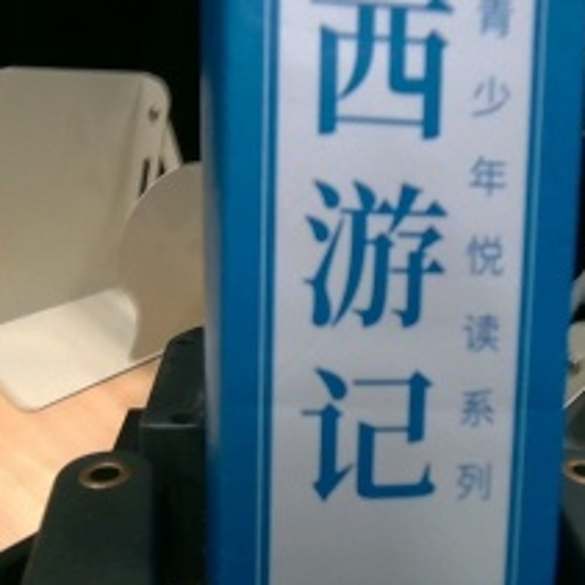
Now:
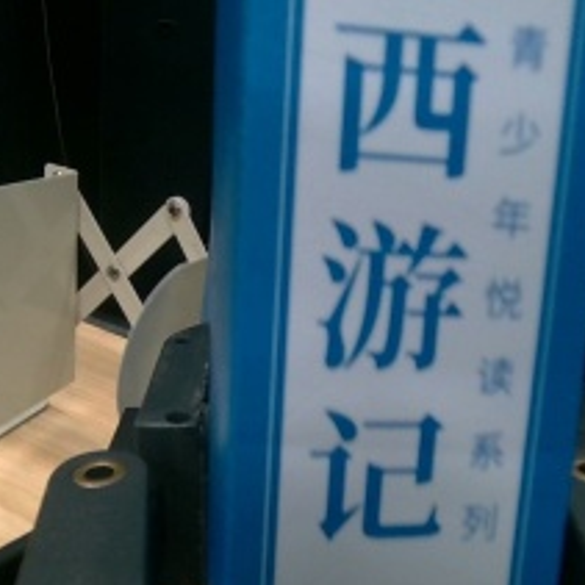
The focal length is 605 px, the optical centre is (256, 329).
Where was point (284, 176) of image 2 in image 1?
moved
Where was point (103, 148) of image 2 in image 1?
hidden
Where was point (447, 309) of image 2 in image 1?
moved
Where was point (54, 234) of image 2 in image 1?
hidden
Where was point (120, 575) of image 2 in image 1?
on the gripper
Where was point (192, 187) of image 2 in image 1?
hidden
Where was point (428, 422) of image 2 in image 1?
moved
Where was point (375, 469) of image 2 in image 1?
moved
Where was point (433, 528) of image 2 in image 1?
moved
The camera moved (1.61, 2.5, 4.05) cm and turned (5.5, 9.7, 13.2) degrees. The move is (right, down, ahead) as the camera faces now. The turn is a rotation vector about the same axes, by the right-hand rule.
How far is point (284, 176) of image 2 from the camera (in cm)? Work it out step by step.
Same point in image 1: it moved, so can't triangulate
Estimated depth: about 5.0 cm
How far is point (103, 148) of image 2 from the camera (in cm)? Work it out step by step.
Same point in image 1: hidden, so can't triangulate
Estimated depth: about 154.5 cm
